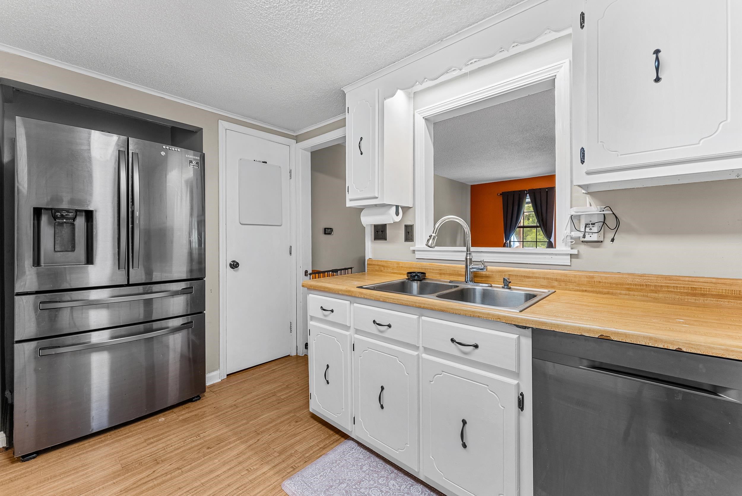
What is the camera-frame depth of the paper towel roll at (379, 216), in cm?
223.4
